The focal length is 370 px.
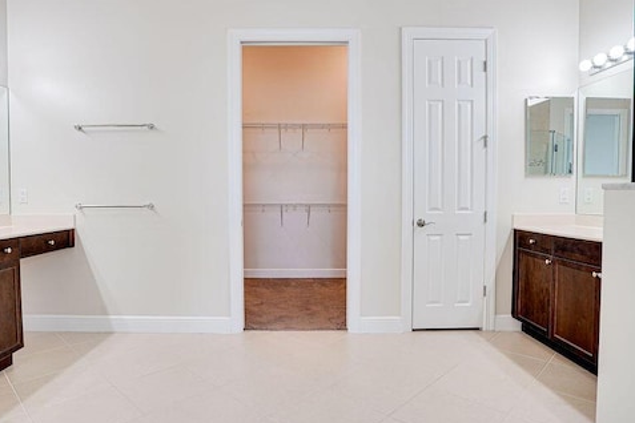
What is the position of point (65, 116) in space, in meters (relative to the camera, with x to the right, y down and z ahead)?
(-1.99, -0.75, 2.80)

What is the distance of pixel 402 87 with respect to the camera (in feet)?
9.49

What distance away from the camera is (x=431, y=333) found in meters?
2.95

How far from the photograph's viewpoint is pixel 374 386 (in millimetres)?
2134

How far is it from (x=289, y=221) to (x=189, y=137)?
231 centimetres

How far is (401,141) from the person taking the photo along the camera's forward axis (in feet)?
9.57

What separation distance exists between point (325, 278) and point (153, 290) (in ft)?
8.13

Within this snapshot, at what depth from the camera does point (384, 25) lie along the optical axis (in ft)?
9.46

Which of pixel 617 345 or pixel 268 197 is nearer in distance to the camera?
pixel 617 345

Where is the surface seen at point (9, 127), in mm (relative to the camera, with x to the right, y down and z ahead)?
(-2432, -668, 2782)

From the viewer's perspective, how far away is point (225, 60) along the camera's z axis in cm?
282

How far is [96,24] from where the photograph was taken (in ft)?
9.13

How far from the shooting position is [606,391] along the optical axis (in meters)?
1.24

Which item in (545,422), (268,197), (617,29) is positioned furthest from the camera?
(268,197)

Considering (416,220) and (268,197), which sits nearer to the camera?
(416,220)

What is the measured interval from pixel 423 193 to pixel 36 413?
2.79m

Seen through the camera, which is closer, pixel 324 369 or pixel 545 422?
pixel 545 422

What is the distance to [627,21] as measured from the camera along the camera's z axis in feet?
8.80

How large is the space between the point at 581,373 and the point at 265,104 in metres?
4.16

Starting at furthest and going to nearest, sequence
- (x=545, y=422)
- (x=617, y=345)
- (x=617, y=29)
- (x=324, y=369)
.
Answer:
(x=617, y=29) → (x=324, y=369) → (x=545, y=422) → (x=617, y=345)

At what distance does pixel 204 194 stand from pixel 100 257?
3.21 ft

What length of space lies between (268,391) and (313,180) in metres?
3.22

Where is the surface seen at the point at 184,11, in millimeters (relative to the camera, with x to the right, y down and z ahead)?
(-1037, -1551, 2803)
